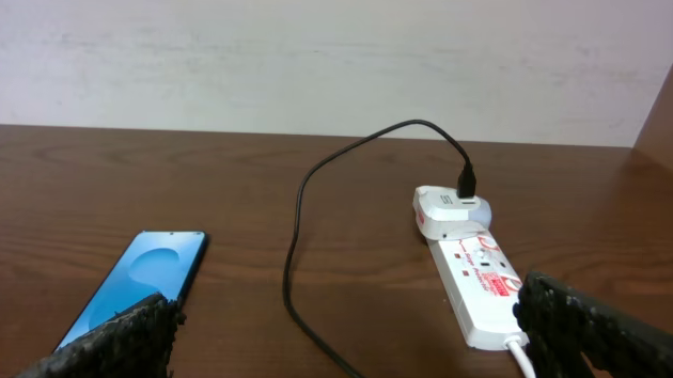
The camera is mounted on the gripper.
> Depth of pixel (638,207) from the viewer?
about 456 millimeters
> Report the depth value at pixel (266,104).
about 571 millimeters
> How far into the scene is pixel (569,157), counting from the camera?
about 577 millimeters
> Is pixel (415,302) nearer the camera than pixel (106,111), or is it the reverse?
pixel (415,302)
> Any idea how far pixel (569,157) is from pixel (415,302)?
about 448 millimeters
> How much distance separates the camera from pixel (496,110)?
about 577 millimeters
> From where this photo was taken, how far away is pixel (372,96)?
about 565 millimeters
